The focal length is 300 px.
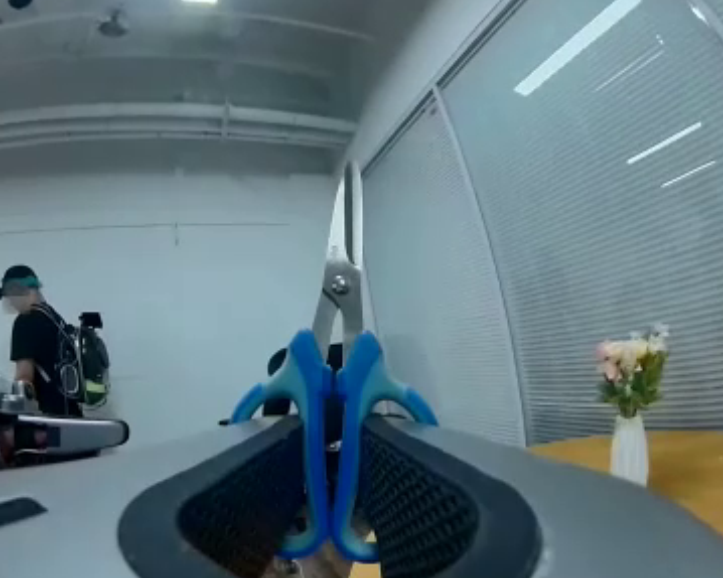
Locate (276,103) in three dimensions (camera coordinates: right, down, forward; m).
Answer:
(-0.696, -1.571, 2.256)

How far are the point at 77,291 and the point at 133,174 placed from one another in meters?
0.989

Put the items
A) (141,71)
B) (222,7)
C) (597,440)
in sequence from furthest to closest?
(141,71) > (222,7) > (597,440)

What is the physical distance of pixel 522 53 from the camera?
3.218 ft

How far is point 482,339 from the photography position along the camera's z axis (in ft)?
4.540

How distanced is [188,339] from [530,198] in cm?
211.5

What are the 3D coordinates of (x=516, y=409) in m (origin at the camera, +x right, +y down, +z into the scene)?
(0.658, 0.511, 1.197)

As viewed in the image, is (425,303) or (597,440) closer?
(597,440)

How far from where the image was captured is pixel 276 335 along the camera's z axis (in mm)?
2136

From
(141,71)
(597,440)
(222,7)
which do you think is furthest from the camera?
(141,71)

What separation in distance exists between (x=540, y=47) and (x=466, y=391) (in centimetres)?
155.9

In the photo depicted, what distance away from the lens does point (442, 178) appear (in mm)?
1516

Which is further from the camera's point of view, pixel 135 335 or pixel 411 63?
pixel 135 335

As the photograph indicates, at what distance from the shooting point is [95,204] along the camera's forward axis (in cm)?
173.7

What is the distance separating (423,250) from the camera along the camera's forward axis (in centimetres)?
170.5

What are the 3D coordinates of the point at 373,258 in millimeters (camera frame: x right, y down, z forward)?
(89, -217, 2189)

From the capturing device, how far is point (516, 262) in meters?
1.192

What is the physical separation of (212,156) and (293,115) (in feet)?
2.611

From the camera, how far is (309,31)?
1.948 metres

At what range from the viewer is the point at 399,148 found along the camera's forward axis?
1.792m

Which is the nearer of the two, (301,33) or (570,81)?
(570,81)

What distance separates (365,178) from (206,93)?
1.480 meters

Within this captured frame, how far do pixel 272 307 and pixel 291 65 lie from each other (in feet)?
6.330
